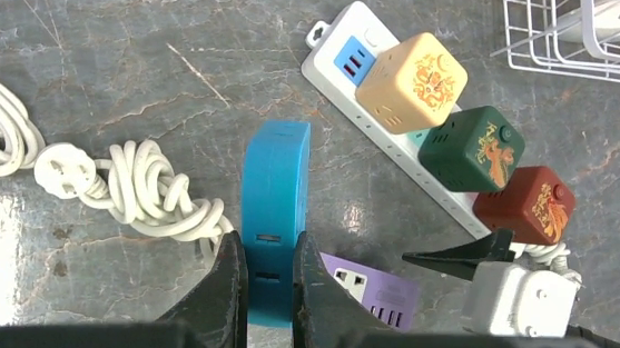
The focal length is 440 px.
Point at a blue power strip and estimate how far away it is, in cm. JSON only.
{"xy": [276, 185], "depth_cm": 12.7}
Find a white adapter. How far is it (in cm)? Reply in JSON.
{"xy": [518, 296], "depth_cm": 22.2}
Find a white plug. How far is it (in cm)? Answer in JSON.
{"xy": [60, 170], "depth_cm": 26.6}
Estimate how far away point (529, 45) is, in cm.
50.6
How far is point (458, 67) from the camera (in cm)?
34.1
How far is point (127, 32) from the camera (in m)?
0.325
